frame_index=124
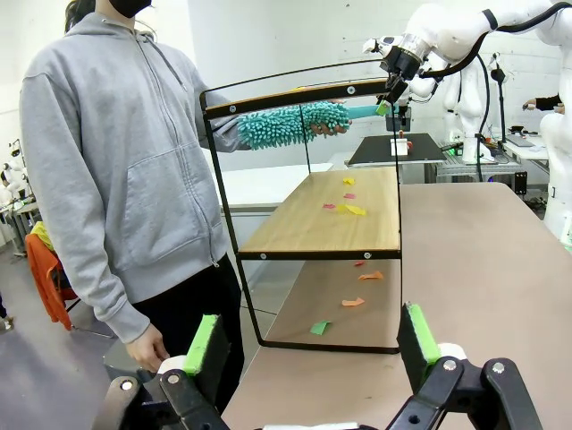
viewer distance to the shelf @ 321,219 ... 45.6 centimeters
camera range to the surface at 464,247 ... 62.0 centimeters
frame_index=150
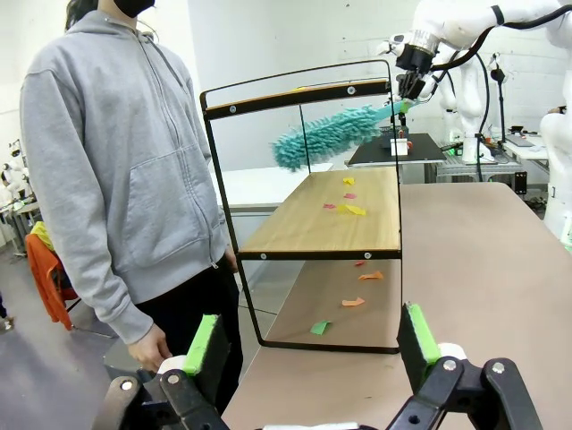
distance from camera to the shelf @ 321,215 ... 46.6 centimeters
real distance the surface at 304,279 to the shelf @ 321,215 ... 19.7 centimeters
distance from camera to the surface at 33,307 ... 217.6 centimeters
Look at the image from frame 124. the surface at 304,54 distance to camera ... 304.5 centimeters
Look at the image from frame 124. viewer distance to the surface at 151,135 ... 55.4 centimeters
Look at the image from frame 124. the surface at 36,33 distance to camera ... 200.1 centimeters
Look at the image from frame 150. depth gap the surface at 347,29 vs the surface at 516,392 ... 274.7 centimeters
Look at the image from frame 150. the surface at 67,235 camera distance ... 43.8 centimeters
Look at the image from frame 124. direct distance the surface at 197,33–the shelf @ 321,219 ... 185.6 centimeters
